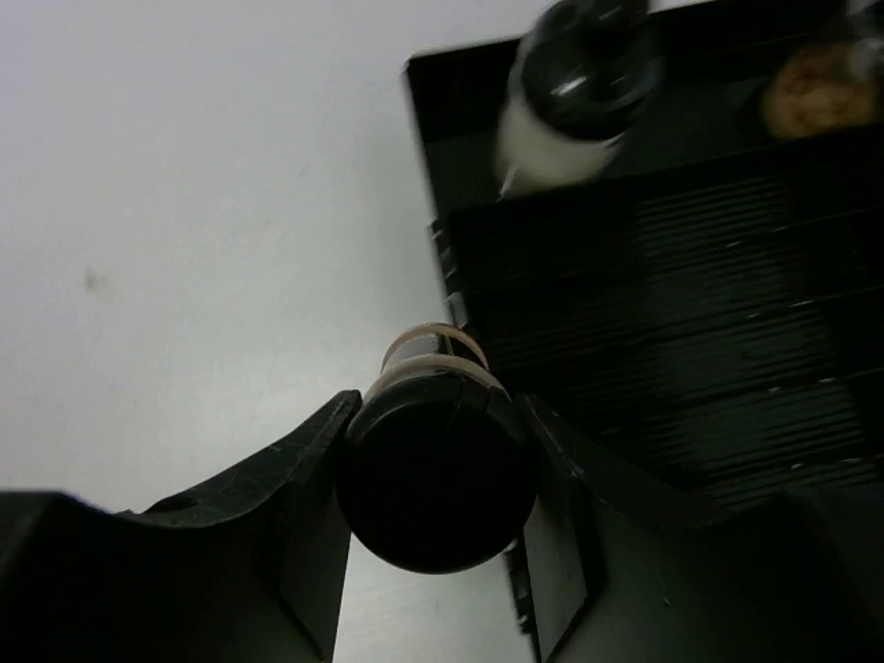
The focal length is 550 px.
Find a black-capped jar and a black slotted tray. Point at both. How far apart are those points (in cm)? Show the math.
Black-capped jar: at (434, 471), depth ≈ 10.8 cm
Black slotted tray: at (665, 316), depth ≈ 31.2 cm
Gap in the image plane ≈ 13.6 cm
Depth gap = 31.2 - 10.8 = 20.4 cm
Total distance = √(gap in the image plane² + depth gap²) = √(13.6² + 20.4²) = 24.5 cm
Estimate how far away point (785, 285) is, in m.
0.314
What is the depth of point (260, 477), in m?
0.087
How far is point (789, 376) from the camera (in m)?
0.308
